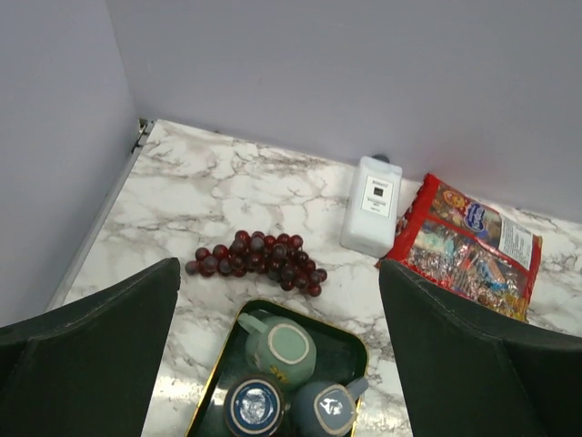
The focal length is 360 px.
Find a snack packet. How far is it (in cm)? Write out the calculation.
Pixel: (468, 246)
Opposite edges: (406, 214), (534, 285)
Apparent span = sqrt((534 - 406)^2 + (285 - 214)^2) = 146 px
Actual span: about 22.5 cm
Depth = focal length * actual span / apparent span = 360 * 22.5 / 146 = 55.5 cm
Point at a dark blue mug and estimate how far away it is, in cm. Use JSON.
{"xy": [255, 407], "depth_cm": 35.8}
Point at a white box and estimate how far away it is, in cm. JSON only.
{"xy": [371, 205], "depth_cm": 55.7}
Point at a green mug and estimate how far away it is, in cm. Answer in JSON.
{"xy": [277, 346], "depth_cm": 41.0}
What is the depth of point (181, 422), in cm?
41.2
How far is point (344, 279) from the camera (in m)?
0.538
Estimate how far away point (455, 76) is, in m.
0.480
